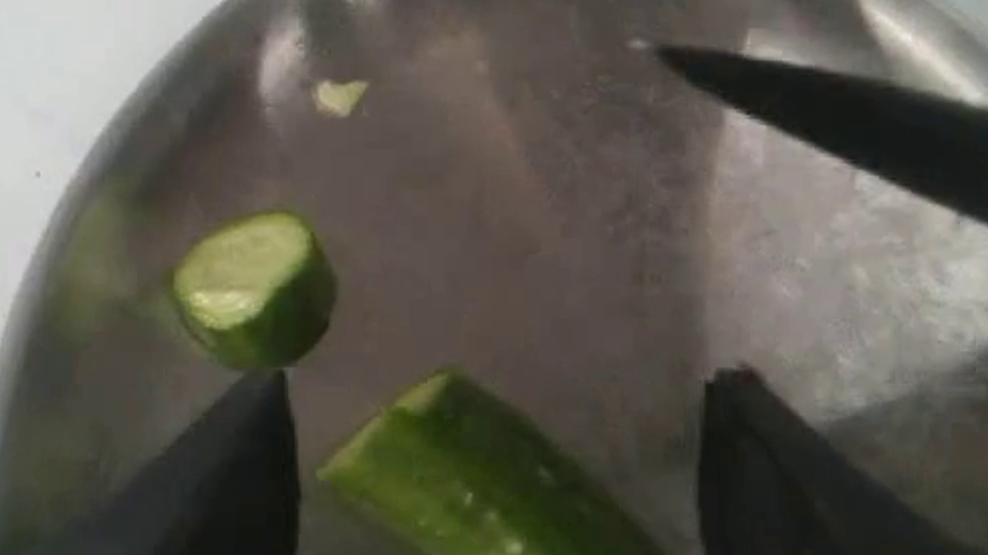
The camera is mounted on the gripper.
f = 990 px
Input: How far would the fingers have to move in a straight line to touch the small cut slice (m)? Number only.
Output: 0.068
